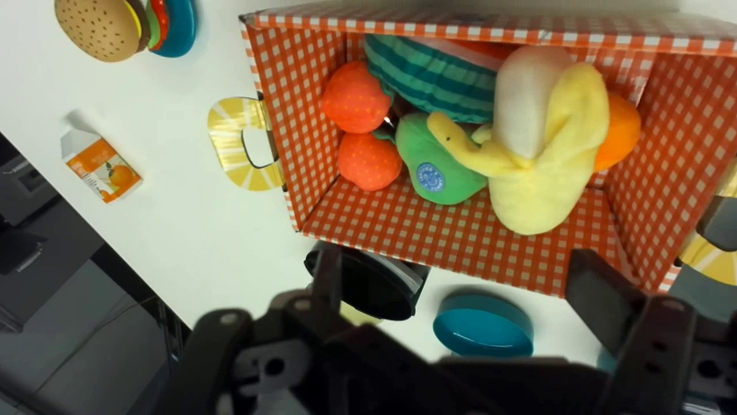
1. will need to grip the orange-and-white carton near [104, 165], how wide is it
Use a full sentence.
The orange-and-white carton near [104, 165] is approximately 2.1 in in width.
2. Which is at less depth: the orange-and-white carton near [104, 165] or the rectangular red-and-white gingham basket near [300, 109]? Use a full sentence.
Looking at the orange-and-white carton near [104, 165] and the rectangular red-and-white gingham basket near [300, 109], what sits nearer the lens is the rectangular red-and-white gingham basket.
